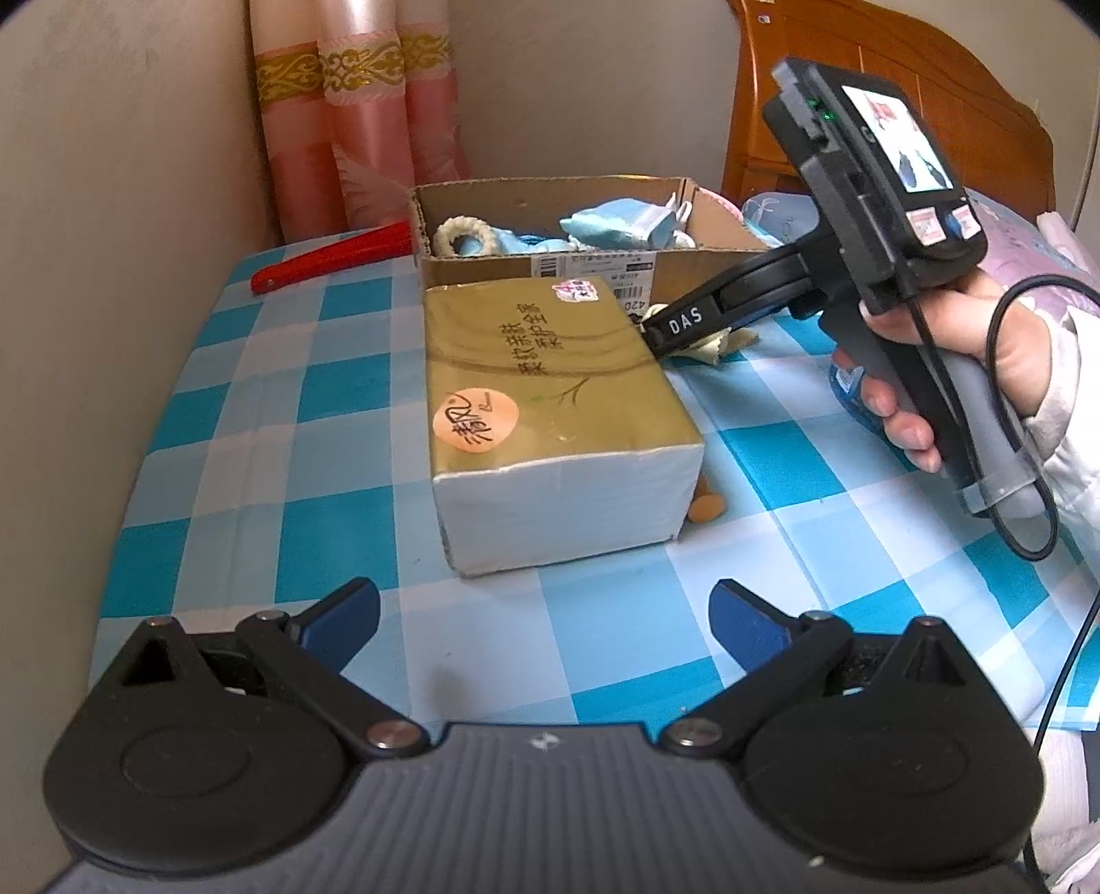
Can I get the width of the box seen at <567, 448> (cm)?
approximately 9 centimeters

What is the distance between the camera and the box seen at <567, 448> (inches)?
approximately 6 inches

